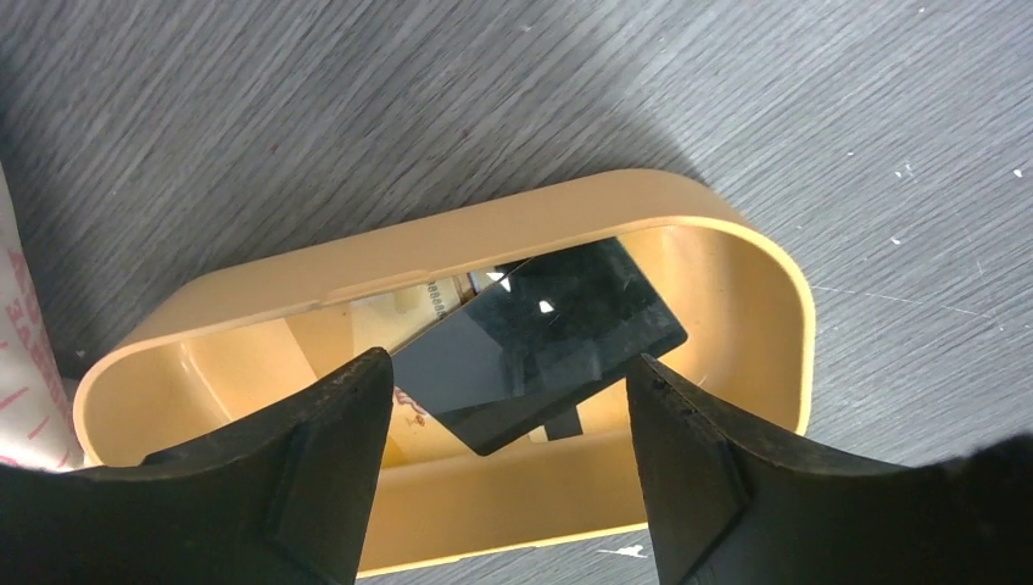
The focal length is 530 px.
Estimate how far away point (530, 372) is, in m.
0.171
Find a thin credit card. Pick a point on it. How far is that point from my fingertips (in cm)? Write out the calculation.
Where the fingertips would meet: pixel (507, 359), depth ≈ 14.9 cm
Thin credit card: pixel (540, 341), depth ≈ 16.5 cm
Ahead = object depth - fingertip depth = 16.5 - 14.9 = 1.6 cm
Right of the fingertips ≈ 1.0 cm
Down from the fingertips ≈ -0.3 cm
Distance = √(ahead² + right² + down²) = √(1.6² + 1.0² + (-0.3)²) = 1.9 cm
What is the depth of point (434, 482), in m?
0.190
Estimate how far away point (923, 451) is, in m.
0.207
